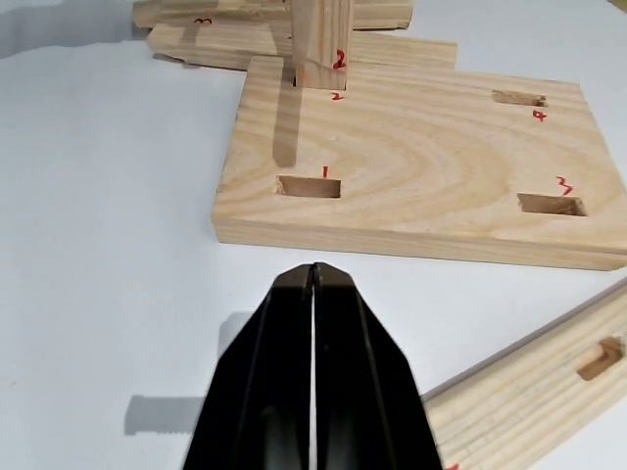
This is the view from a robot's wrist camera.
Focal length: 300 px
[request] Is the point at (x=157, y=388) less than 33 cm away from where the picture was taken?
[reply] yes
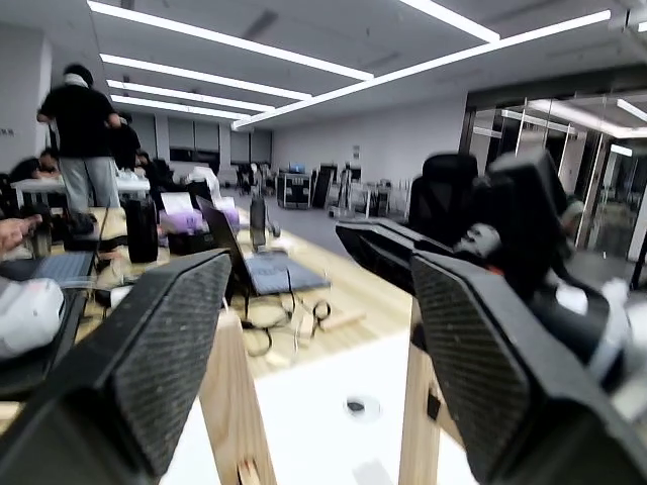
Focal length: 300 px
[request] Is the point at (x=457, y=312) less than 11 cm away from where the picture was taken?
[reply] yes
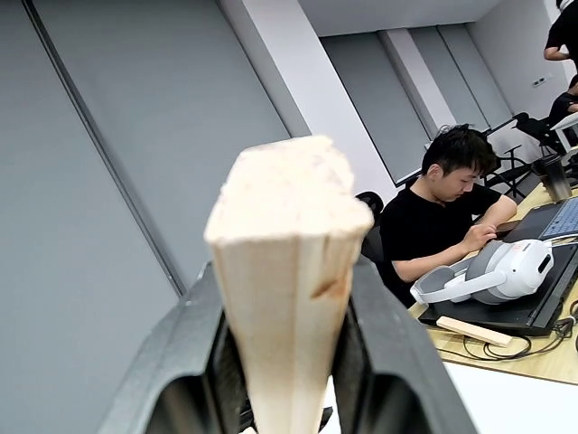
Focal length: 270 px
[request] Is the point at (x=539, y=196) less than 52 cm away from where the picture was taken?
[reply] no
